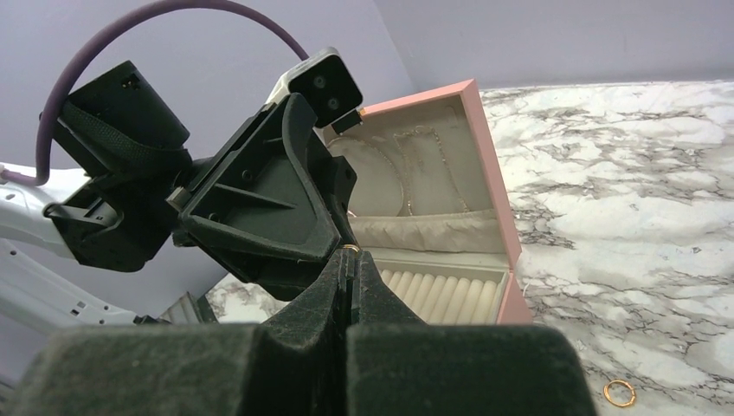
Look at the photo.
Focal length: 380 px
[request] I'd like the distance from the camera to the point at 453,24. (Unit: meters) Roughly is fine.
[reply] I'd estimate 0.77m.
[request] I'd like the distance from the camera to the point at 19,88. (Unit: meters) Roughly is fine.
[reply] I'd estimate 0.58m.
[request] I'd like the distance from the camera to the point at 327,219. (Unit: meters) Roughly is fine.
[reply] I'd estimate 0.16m.
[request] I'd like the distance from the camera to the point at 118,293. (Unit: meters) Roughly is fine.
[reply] I'd estimate 0.72m.
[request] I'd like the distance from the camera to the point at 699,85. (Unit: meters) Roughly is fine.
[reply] I'd estimate 0.51m.
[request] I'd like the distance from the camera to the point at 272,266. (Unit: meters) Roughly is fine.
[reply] I'd estimate 0.20m.
